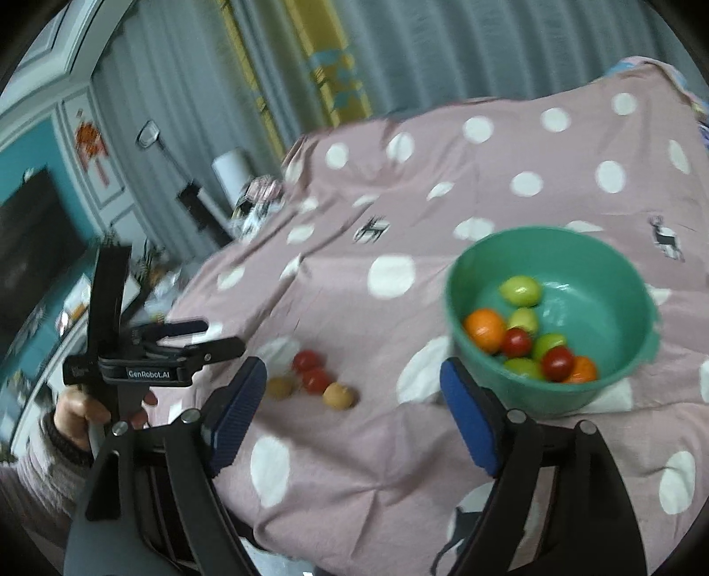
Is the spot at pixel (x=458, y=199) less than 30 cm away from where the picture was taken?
no

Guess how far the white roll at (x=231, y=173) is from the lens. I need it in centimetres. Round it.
115 cm

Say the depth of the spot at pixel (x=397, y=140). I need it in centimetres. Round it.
60 cm

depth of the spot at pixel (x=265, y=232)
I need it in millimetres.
666 mm

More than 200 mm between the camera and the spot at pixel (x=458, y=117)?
yes

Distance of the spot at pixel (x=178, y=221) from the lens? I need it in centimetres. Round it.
179 cm

